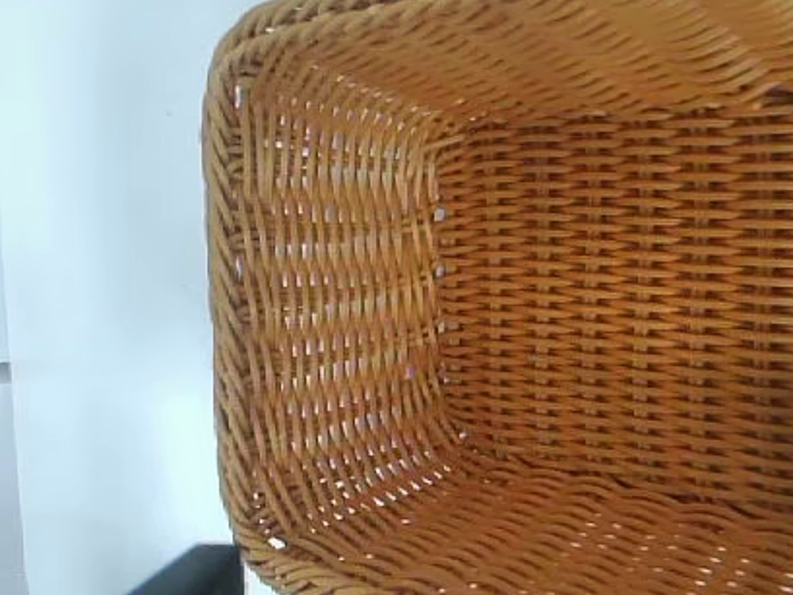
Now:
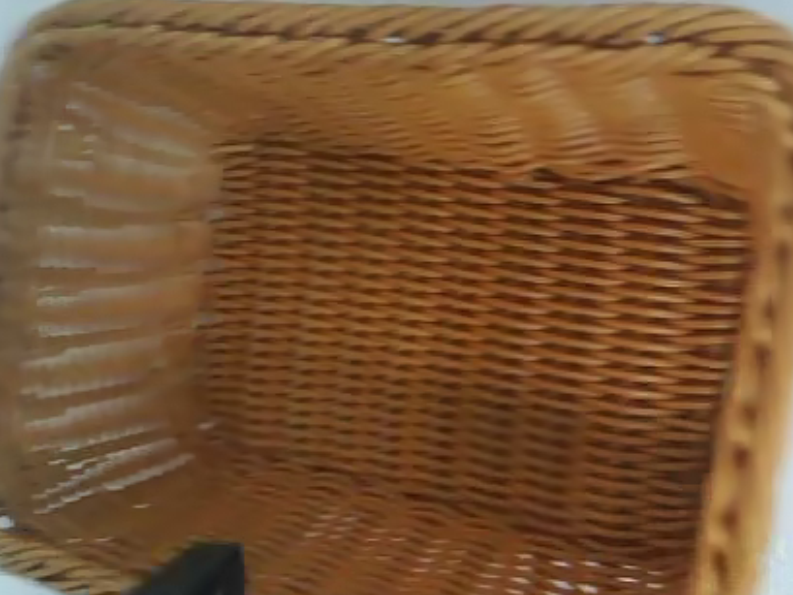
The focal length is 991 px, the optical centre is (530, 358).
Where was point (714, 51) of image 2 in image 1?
out of view
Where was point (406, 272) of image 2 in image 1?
[637, 242]
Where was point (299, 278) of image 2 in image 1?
[528, 267]
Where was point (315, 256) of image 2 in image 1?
[539, 241]
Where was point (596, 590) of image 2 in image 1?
out of view
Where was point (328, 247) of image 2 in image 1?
[552, 228]
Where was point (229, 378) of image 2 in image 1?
[475, 385]
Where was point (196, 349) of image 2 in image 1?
[441, 358]
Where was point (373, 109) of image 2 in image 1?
[567, 58]
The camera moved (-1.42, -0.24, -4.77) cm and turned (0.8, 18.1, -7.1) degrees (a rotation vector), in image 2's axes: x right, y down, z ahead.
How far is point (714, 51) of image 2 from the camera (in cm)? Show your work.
In image 1: out of view, so can't triangulate
Depth ≈ 20.9 cm
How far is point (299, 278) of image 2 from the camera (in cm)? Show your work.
In image 1: (528, 267)
Lens distortion: small
Corrected for the turn = (528, 267) rotated by (-0.8, -18.1, 7.1) degrees = (216, 257)
Parallax in x = 216 - 299 = -83 px
Pixels from centre = 216 - 530 = -314 px
Depth = (focal length × move right - pixels from centre × move ahead) / parallax = (991 × (-1.42) - (-314) × (-4.77)) / (-83) = (-1407.22 - 1497.78) / (-83) = -2905 / (-83) = 35.0 cm
